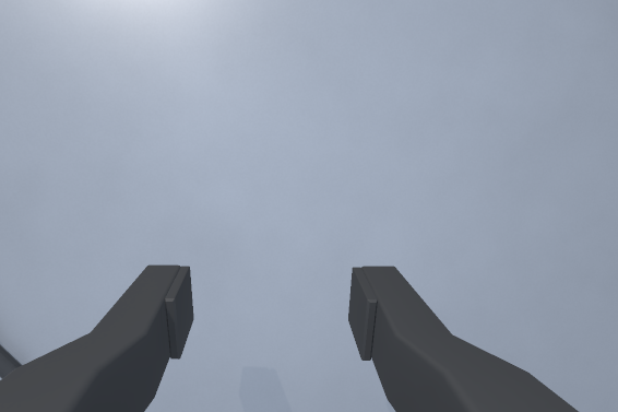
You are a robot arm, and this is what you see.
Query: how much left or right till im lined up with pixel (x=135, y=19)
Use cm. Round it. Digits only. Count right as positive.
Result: -5
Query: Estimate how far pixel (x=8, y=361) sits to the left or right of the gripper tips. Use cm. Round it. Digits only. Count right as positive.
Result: -10
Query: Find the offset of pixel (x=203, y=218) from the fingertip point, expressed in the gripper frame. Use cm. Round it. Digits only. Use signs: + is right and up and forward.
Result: [-3, 1, 4]
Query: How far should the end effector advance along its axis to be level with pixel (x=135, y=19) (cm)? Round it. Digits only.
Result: 5
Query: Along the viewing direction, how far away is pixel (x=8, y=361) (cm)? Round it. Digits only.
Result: 12
